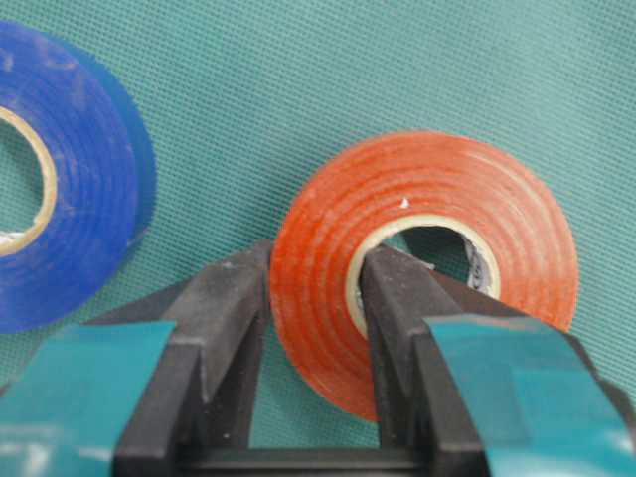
**Check which of point (474,414) and point (243,236) is farther from the camera.**
Point (243,236), I'd say.

**Along the optical axis, what's the offset from point (115,326) to point (246,232)? Round it.**
Around 8 centimeters, I think.

**How far from the camera would you say point (158,132) is? Round it.**
The depth is 17 centimeters.

